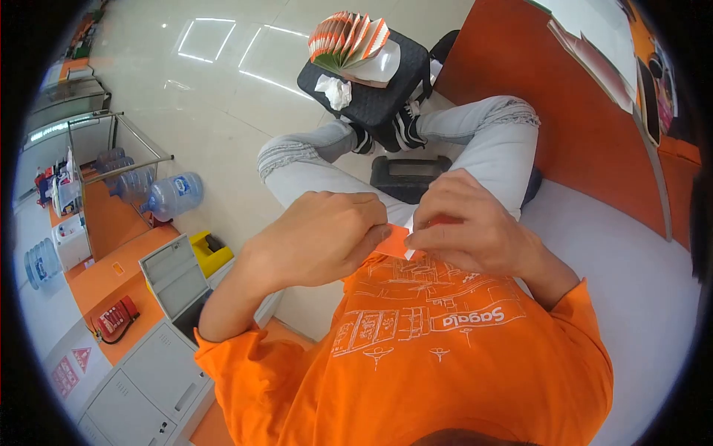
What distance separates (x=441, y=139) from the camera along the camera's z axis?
63.6 centimetres

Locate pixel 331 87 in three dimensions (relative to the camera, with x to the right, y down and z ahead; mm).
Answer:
(-75, -343, 487)

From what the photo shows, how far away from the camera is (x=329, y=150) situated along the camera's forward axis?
2.002 feet

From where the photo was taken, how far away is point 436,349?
198 millimetres

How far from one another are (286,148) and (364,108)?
22.1 centimetres

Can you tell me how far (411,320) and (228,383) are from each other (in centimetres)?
23.6

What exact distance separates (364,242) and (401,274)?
0.566ft

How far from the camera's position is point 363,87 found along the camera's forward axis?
0.51m

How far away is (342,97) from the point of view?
499 millimetres

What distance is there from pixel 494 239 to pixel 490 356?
4.53 inches

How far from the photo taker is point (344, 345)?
0.23 meters

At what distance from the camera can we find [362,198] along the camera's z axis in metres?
0.22

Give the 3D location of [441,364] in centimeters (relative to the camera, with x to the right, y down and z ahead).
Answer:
(7.6, 13.2, 17.7)

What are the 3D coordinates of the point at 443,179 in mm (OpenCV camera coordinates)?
(79, -44, 205)

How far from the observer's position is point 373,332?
0.804ft

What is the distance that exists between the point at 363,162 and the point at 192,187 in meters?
1.07

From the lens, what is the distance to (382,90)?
0.50m
